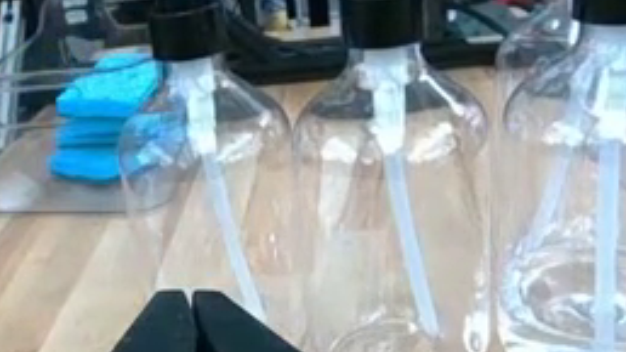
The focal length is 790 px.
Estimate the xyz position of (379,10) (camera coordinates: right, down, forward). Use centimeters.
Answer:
(2.0, -5.3, 26.7)

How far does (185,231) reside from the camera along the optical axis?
31.0 cm

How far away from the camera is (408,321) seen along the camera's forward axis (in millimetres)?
313

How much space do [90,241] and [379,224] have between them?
0.25 m

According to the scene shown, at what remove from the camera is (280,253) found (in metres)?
0.32

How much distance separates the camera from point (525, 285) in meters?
0.33

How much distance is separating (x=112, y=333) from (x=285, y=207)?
0.445ft

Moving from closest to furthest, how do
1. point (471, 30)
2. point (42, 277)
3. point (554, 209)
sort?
1. point (554, 209)
2. point (42, 277)
3. point (471, 30)

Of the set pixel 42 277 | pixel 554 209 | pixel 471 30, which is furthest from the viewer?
pixel 471 30

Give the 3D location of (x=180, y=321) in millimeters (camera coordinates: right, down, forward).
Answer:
(-16, 17, 93)

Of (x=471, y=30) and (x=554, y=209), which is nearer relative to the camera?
(x=554, y=209)

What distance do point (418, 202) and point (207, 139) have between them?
0.256ft

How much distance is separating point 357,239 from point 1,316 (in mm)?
220

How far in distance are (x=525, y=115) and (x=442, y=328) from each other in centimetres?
8.5

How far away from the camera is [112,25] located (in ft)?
2.36

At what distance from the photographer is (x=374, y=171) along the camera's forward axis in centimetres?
28.0

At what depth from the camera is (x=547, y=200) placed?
0.31m

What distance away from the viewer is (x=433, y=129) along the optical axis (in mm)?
280

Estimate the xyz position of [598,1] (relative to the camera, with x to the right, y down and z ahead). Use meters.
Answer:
(0.090, -0.057, 0.288)

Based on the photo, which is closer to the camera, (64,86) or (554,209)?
(554,209)

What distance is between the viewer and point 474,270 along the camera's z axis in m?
0.32

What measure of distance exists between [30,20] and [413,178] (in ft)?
1.80

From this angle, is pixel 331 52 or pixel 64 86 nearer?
pixel 64 86
